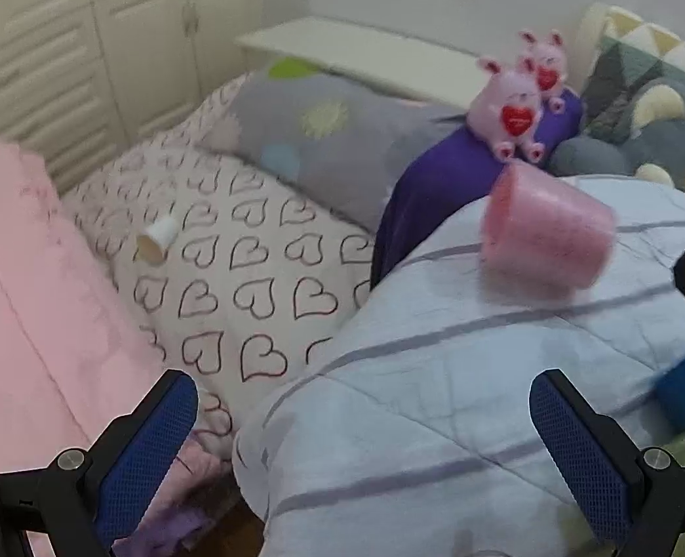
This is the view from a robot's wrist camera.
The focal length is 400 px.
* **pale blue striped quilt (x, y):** column 436, row 416
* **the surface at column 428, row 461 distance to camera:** 16 centimeters
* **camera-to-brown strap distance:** brown strap not visible
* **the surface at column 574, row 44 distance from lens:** 73 centimeters
